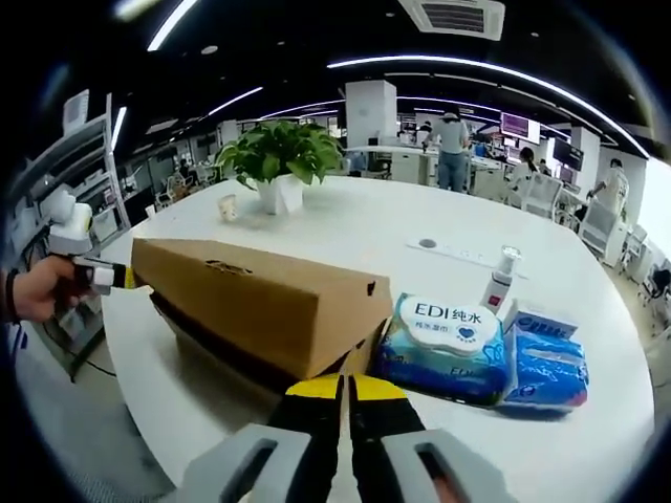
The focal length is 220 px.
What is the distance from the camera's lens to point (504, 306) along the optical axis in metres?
0.296

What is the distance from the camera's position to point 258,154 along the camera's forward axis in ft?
1.735

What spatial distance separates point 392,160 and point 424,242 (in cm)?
282.4

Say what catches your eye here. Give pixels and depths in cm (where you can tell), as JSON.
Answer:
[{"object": "spray bottle", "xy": [500, 281], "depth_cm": 22.5}, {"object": "shoe box", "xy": [257, 314]}, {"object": "blue tissue pack", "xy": [545, 372]}]

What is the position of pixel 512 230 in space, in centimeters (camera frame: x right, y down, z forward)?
(52.9, -12.9, 54.7)

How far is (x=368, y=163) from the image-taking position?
3.873m

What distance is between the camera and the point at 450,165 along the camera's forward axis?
88.08 inches

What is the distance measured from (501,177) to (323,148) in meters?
2.797

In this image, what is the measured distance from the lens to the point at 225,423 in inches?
6.79

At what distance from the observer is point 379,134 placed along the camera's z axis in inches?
172.25

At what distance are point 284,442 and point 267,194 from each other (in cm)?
68.4

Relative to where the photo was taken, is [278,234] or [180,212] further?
[180,212]

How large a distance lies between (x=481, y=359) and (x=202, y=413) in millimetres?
305

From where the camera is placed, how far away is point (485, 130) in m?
4.162

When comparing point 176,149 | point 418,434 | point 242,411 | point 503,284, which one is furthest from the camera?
point 176,149

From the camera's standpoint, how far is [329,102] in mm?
4711

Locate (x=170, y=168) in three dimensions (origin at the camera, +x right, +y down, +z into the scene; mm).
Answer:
(-4612, -2715, 4008)

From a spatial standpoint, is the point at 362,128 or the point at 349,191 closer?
the point at 349,191
